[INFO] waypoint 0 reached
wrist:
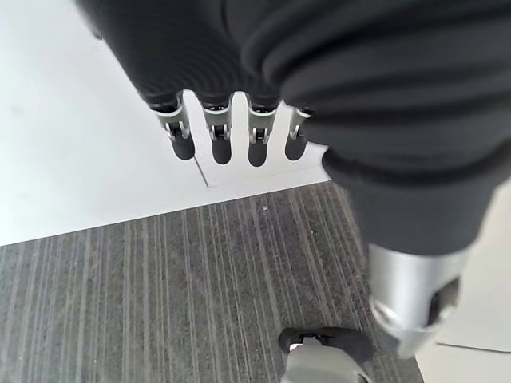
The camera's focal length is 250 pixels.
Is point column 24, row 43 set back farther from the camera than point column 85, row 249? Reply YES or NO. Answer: NO
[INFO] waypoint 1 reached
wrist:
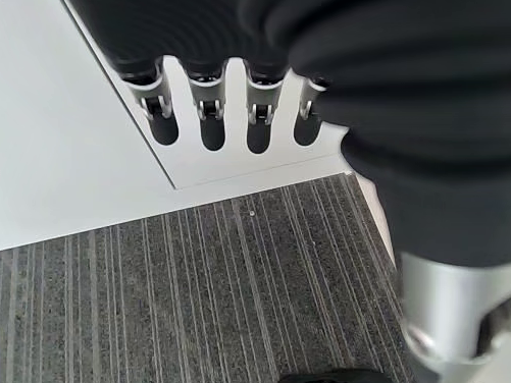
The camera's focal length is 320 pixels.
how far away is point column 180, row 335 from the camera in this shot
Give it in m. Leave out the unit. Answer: 0.572
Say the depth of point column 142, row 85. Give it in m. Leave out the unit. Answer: 0.117
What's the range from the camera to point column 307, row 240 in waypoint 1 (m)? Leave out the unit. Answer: 0.625
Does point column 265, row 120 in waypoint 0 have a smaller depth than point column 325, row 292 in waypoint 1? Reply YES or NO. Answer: YES
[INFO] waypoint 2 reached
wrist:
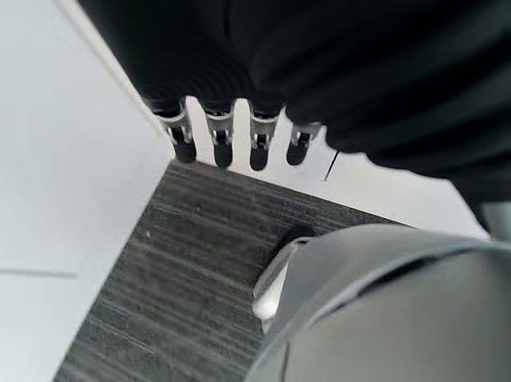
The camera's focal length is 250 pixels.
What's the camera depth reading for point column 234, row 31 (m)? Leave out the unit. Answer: 0.054
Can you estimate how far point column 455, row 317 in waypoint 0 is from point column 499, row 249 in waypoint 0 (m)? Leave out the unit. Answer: 0.153
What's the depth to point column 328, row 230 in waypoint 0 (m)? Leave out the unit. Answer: 0.641
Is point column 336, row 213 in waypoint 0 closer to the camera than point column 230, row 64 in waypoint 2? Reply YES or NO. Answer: NO
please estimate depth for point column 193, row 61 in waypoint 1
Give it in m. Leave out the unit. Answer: 0.080
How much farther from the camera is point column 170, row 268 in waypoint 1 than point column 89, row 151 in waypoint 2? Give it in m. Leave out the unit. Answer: 0.179
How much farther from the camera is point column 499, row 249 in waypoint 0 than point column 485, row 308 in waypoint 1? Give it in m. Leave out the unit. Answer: 0.191
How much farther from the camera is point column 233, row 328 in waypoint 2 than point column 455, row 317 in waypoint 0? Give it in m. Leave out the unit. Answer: 0.172
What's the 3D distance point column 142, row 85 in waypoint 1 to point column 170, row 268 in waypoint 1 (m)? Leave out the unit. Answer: 0.560
